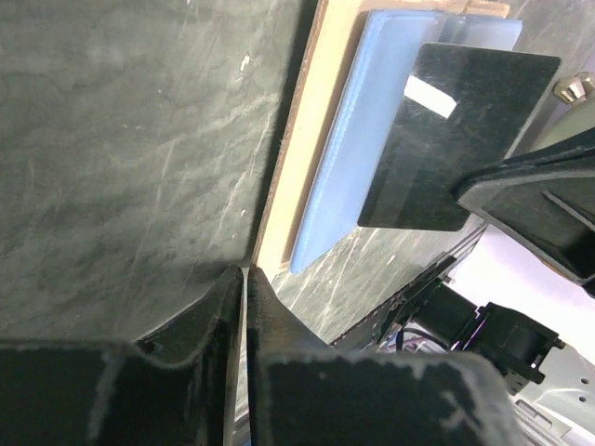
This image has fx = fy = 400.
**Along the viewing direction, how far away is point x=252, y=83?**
About 0.105 m

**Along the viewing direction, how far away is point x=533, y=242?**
About 0.197 m

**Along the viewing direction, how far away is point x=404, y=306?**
About 0.470 m

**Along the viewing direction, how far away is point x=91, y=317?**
About 0.105 m

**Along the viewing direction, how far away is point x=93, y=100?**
About 0.074 m

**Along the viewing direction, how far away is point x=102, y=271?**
About 0.100 m

